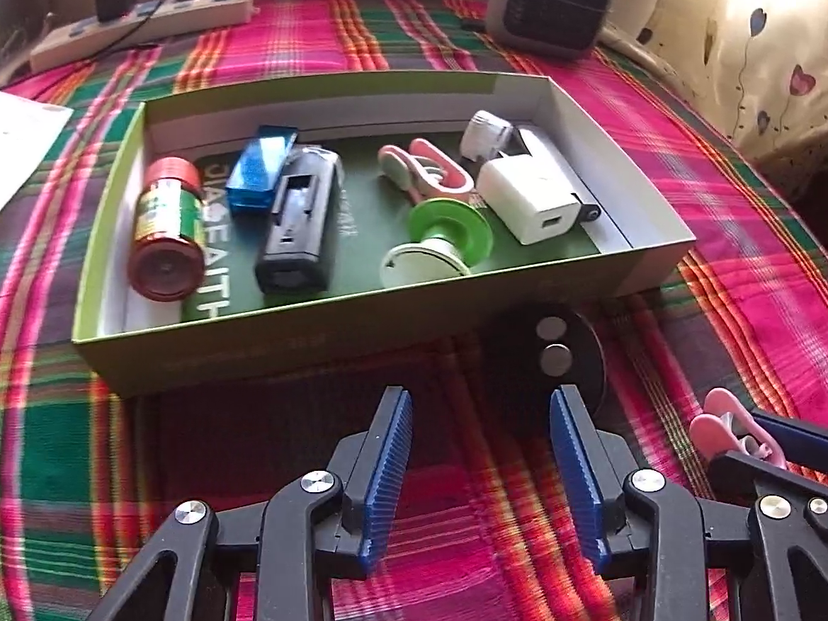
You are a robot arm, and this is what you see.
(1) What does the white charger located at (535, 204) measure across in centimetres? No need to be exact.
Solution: The white charger located at (535, 204) has a width of 5cm.
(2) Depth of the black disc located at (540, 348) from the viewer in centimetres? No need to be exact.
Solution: The z-distance from the camera to the black disc located at (540, 348) is 14cm.
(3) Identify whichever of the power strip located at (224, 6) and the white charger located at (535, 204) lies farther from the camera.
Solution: Of the power strip located at (224, 6) and the white charger located at (535, 204), the more remote from the camera is the power strip.
